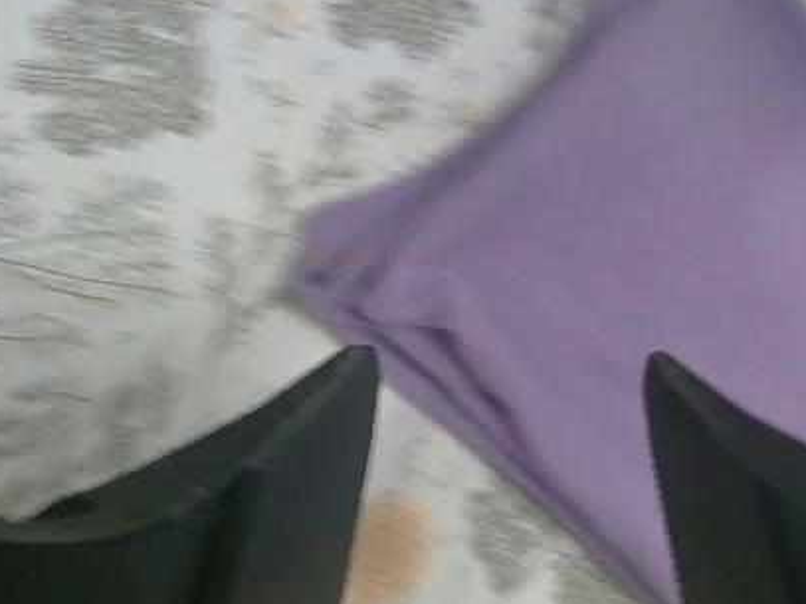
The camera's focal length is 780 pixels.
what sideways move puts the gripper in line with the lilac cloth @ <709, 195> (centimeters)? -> Close to 8.4 cm to the right.
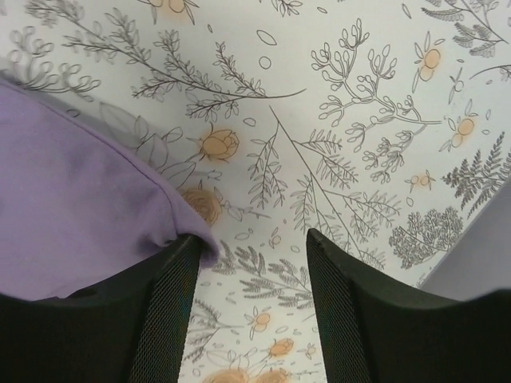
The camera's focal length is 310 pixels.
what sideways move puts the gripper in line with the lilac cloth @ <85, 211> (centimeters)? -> Close to 8.0 cm to the left.
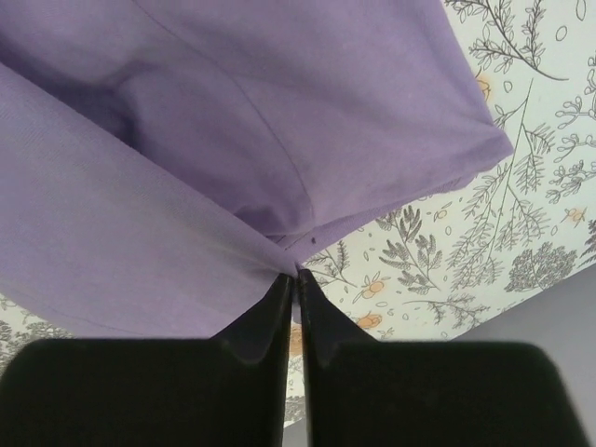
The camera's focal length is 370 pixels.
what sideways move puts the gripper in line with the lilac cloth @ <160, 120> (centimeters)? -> Close to 5.7 cm to the left.
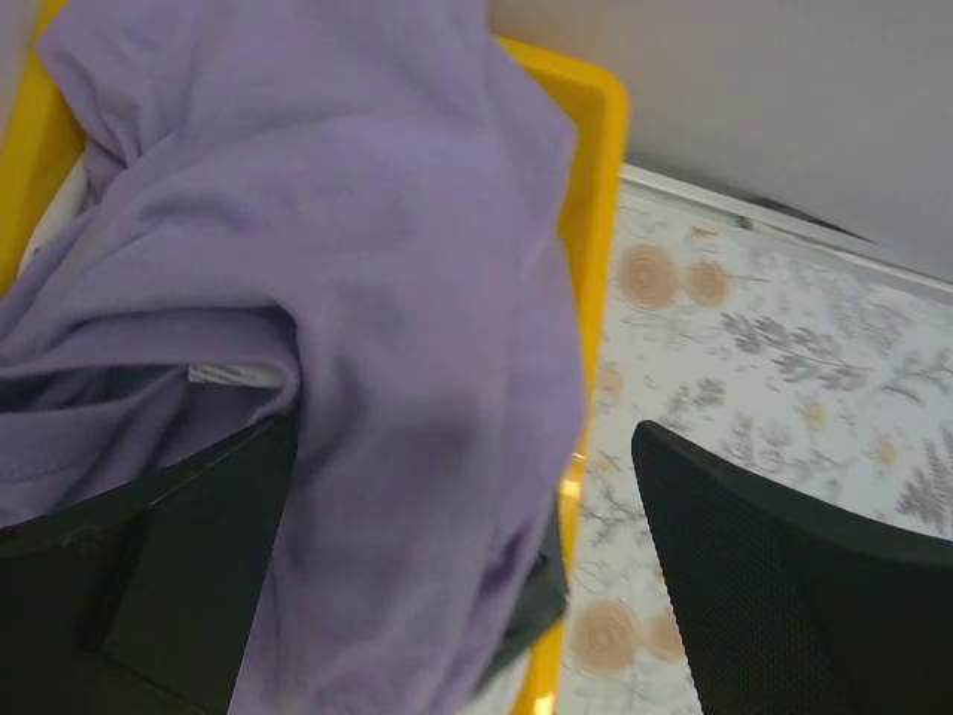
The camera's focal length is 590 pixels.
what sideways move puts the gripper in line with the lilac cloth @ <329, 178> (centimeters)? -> Close to 3.8 cm to the left.
